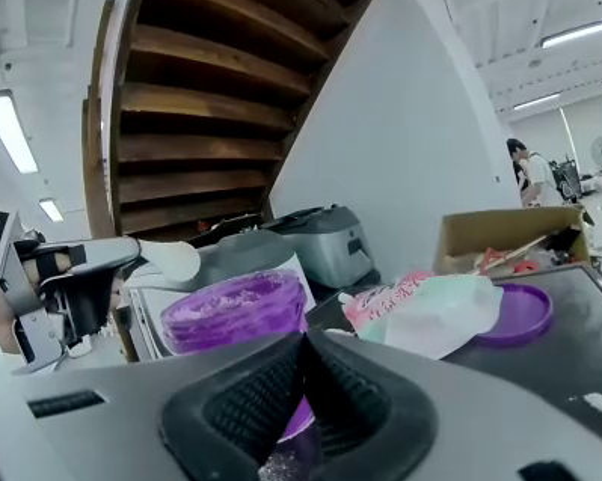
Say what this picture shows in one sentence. A wrist or hand-held camera looks past dark gripper jaws at a purple container, a crumpled plastic bag and a cardboard box on a dark surface, with a wooden staircase behind.
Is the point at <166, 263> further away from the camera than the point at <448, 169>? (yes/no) no
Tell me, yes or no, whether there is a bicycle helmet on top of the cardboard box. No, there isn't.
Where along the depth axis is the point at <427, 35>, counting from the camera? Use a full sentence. Relative to the camera, the point at <427, 35> sits at a depth of 90.5 cm.
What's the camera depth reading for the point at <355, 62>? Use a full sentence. Relative to the camera, the point at <355, 62> sits at a depth of 119.9 cm.
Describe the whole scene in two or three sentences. In a bright indoor space with white walls and ceiling lights, a dark gripper fills the foreground, with a purple container just beyond it. A crumpled pale bag with red markings, a round purple object and an open cardboard box of odds and ends sit to the right, and another mechanical device reaches in from the left. The underside of a wooden staircase rises behind, and a person in a light top stands in the background on the right.
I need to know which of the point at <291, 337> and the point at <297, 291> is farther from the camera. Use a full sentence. From the camera's viewpoint, the farther of the point at <291, 337> and the point at <297, 291> is the point at <297, 291>.
